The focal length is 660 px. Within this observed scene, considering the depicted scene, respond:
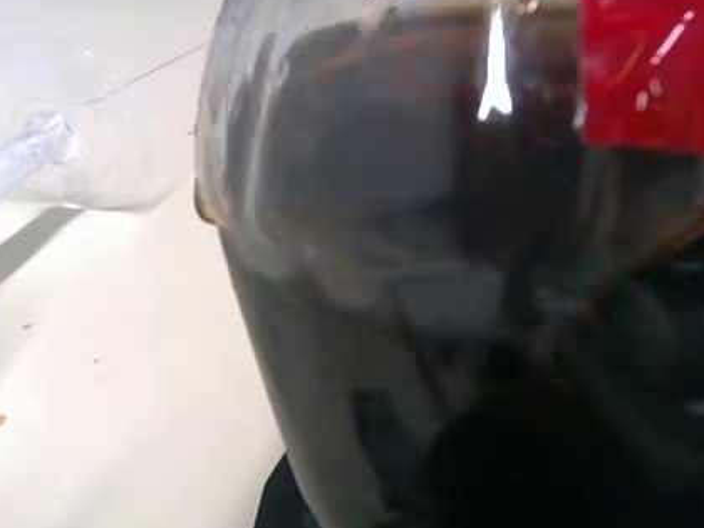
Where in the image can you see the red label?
(669, 4)

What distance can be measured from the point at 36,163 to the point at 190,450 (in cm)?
13.7

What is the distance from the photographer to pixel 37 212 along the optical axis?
0.924 ft

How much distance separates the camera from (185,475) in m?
0.172

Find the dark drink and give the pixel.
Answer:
(518, 374)

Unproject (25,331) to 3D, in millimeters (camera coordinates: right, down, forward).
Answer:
(-103, 21, 220)

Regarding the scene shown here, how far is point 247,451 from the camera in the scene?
17.7cm

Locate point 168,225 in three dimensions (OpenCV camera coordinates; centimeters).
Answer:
(-7.2, -1.5, 27.1)

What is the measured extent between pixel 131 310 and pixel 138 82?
222mm

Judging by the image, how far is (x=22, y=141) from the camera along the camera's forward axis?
0.250 m

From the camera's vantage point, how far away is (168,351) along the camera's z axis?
0.211 meters

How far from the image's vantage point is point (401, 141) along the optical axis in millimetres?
134

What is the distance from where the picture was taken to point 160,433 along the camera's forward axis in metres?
0.184

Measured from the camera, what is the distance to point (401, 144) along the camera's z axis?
0.440 ft

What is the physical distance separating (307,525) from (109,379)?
151 mm
